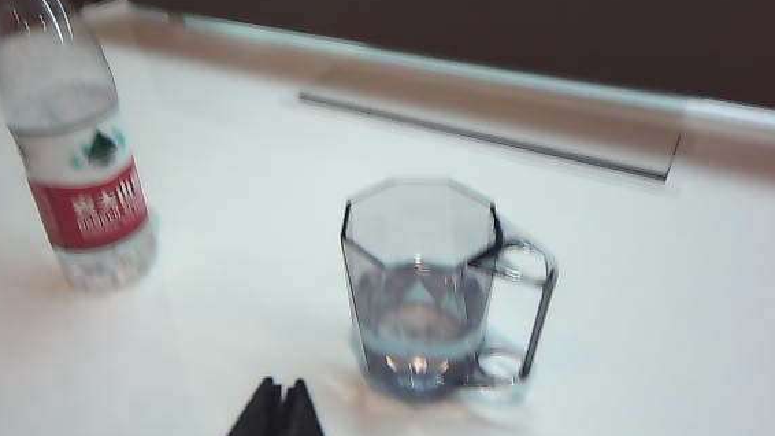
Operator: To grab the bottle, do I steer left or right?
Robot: left
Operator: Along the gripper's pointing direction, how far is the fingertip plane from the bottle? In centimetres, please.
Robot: 26.2 centimetres
